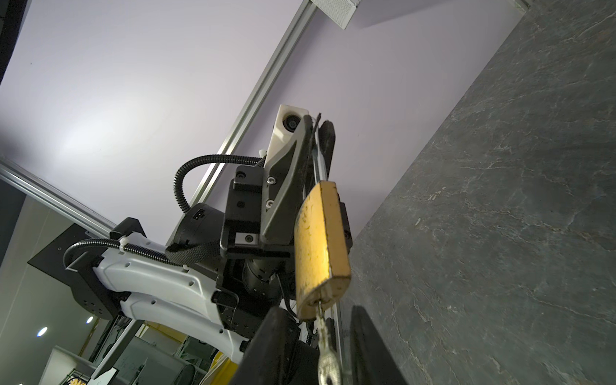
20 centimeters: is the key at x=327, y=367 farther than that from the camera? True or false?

False

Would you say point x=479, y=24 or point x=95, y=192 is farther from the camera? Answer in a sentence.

That's point x=95, y=192.

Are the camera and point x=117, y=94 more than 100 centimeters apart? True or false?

False

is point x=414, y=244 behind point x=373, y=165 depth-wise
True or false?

False

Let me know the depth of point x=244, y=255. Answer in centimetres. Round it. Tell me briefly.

Roughly 19 centimeters from the viewpoint.

